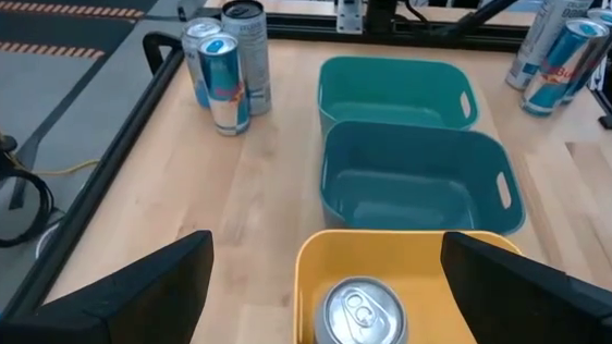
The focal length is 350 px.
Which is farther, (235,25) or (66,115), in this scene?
(66,115)

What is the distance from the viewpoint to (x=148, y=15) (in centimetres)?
257.6

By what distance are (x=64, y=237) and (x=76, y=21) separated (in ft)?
9.15

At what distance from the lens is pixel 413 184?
46.4 cm

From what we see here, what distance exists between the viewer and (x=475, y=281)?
0.09 metres

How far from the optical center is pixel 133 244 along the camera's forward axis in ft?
1.32

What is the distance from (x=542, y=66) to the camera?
529 millimetres

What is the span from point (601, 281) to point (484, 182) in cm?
15.9

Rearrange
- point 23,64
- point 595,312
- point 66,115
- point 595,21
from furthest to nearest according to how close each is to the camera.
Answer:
1. point 23,64
2. point 66,115
3. point 595,21
4. point 595,312

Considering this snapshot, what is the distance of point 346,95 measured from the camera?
22.87 inches

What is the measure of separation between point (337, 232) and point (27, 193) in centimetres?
168.3

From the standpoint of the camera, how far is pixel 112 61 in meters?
2.17

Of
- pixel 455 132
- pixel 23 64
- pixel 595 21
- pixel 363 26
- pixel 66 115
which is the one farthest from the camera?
pixel 23 64

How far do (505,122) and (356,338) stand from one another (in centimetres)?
47.2

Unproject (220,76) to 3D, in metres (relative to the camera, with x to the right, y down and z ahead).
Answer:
(-0.108, -0.120, 0.449)

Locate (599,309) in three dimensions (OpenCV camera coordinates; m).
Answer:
(0.051, 0.024, 0.060)

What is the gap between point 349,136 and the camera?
1.441ft

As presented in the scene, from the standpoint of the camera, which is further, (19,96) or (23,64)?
(23,64)

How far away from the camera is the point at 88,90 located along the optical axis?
1.98 meters

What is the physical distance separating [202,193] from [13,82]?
7.533 feet

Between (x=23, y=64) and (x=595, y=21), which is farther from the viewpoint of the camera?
(x=23, y=64)

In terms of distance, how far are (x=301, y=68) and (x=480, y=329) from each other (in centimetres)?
60.1

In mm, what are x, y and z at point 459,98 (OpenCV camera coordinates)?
(220, -105, 511)
